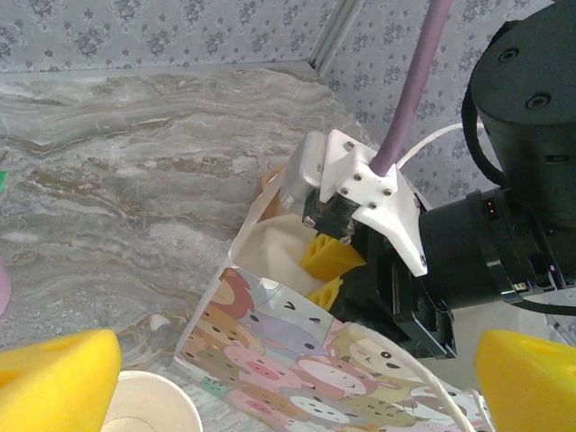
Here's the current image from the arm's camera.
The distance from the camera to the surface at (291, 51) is eighty-six centimetres.
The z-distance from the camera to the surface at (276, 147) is sixty-six centimetres.
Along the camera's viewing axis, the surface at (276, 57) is eighty-five centimetres out.
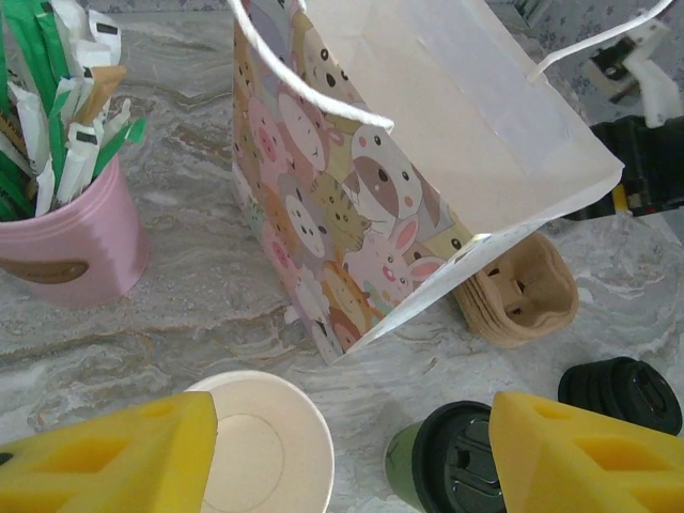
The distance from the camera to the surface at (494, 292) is thirty-nine centimetres.
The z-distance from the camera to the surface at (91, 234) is twenty-eight centimetres.
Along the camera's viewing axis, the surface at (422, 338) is forty-four centimetres out.
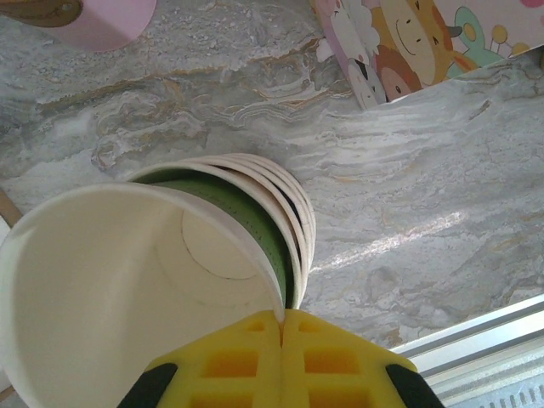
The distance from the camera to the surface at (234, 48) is twenty-eight centimetres.
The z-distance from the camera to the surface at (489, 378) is thirty-five centimetres.
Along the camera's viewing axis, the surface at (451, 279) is thirty-three centimetres out.
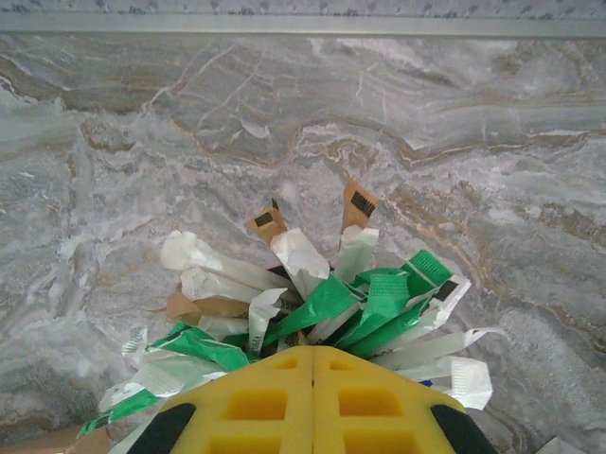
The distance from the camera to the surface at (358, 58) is thirty-nine centimetres.
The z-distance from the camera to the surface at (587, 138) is thirty-nine centimetres.
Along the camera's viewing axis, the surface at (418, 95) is thirty-nine centimetres out.
